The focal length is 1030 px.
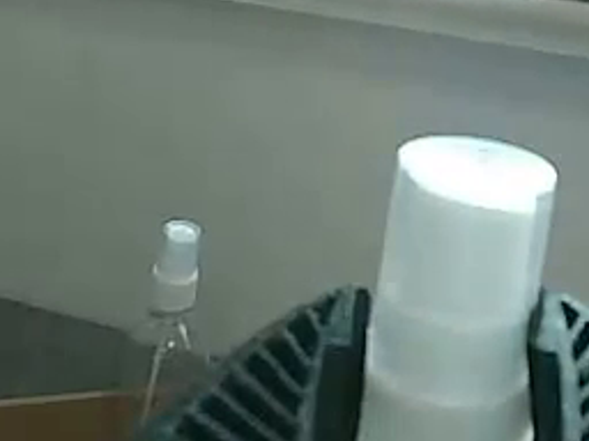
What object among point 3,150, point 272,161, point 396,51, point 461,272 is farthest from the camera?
point 3,150

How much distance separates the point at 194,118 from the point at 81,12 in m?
0.10

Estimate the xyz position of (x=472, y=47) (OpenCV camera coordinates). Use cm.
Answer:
(9.7, -9.6, 56.2)

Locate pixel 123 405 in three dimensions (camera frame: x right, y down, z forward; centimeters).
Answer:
(-8.6, 9.5, 57.9)

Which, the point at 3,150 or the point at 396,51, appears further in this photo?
the point at 3,150

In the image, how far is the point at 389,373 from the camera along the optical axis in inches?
4.89

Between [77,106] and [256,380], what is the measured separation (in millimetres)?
626

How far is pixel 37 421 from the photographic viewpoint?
573mm

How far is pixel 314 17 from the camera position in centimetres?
60.9

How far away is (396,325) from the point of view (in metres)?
0.12

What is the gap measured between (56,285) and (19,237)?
43mm

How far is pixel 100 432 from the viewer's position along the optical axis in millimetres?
584

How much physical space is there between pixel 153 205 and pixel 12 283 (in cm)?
14.1

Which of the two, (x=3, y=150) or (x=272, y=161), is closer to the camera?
(x=272, y=161)

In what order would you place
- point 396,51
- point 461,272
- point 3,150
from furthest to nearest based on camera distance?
1. point 3,150
2. point 396,51
3. point 461,272

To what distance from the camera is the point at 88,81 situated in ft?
2.32

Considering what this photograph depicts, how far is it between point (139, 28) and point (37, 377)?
22.1cm

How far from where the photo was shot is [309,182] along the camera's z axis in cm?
64.4

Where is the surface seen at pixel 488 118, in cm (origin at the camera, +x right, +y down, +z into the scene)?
(10.7, -5.6, 57.1)

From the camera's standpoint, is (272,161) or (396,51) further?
(272,161)

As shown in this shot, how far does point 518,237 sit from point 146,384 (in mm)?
448

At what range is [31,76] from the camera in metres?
0.73

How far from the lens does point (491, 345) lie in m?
0.12
